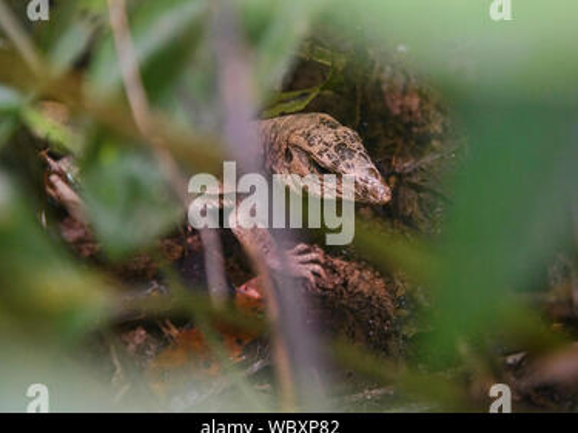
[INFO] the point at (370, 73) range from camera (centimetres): 50
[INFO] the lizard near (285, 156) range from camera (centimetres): 55
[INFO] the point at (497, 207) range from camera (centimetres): 29
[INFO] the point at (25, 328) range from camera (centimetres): 33
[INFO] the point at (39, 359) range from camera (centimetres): 34
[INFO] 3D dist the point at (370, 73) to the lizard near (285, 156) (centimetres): 7
